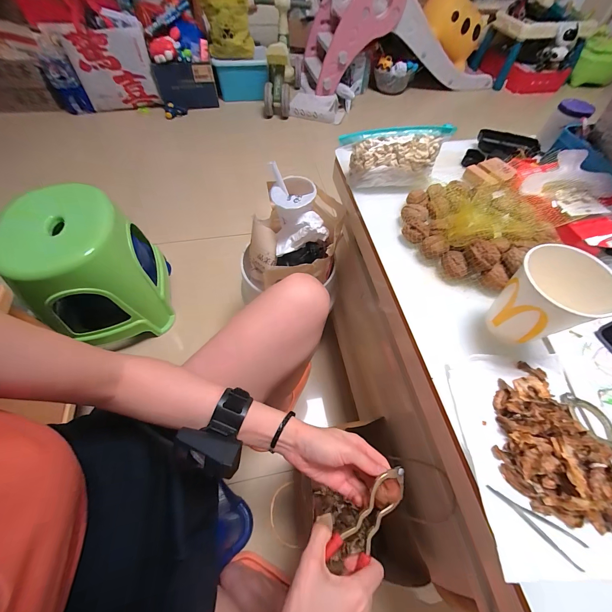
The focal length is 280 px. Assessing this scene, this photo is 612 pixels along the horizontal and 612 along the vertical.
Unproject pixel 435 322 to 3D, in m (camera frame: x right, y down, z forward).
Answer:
(0.167, 0.021, 0.357)

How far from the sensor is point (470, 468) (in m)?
0.266

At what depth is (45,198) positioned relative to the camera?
0.689 m

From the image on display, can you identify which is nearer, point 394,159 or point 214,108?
point 394,159

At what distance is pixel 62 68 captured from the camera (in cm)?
144.0

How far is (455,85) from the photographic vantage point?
2.032 metres

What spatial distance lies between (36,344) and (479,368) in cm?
43.2

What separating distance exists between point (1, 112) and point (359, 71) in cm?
220.3

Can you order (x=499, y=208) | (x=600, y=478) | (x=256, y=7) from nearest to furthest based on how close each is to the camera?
(x=600, y=478), (x=499, y=208), (x=256, y=7)

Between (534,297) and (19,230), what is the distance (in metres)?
0.960

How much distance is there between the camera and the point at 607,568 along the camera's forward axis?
0.228 meters

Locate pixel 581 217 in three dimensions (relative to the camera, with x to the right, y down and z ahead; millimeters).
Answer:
(403, -129, 405)

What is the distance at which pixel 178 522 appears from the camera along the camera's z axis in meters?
0.361

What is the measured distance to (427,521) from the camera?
13.84 inches

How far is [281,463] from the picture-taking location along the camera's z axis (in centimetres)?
68.6

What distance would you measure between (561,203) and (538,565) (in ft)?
1.537

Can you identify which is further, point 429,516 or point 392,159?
point 392,159

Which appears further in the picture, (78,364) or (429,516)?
(429,516)

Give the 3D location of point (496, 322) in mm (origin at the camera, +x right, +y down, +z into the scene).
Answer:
(222, 19, 323)

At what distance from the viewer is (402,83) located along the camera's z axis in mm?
1952

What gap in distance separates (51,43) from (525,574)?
241.3 cm

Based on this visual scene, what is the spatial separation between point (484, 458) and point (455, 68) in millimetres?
2638

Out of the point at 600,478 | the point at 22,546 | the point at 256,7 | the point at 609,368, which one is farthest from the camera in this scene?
the point at 256,7
